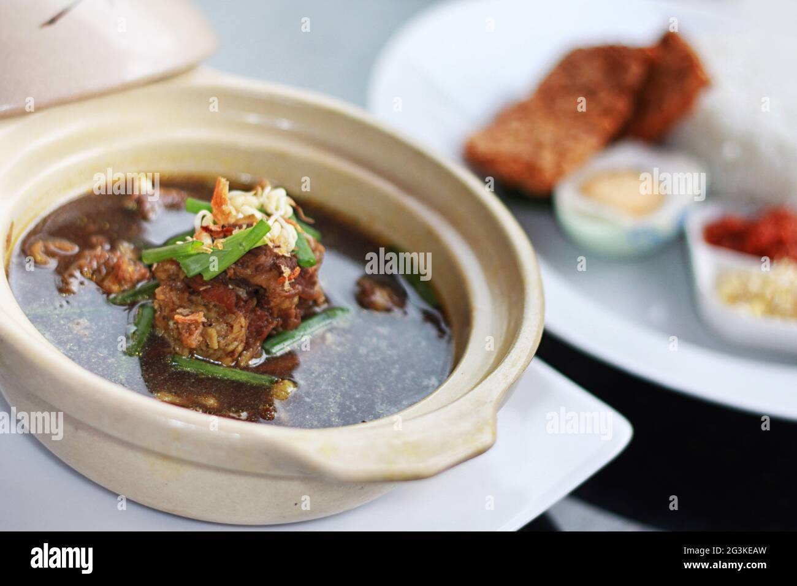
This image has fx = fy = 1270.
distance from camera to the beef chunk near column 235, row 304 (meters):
0.350
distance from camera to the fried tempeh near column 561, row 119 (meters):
0.577
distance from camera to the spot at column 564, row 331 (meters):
0.440
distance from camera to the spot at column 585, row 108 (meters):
0.580
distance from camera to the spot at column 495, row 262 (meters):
0.383
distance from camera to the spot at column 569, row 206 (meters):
0.539
